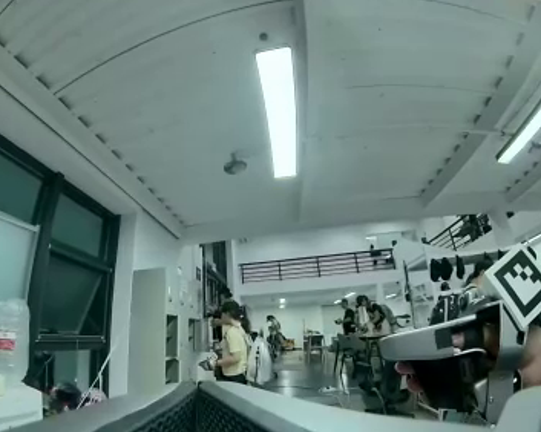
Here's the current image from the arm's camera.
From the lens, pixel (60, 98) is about one hundred twenty-nine centimetres away.
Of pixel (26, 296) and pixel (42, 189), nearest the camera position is pixel (26, 296).
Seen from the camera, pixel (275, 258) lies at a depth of four hundred seventy-three centimetres.
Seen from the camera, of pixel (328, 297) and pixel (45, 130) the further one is pixel (328, 297).
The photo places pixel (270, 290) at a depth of four hundred forty-seven centimetres.
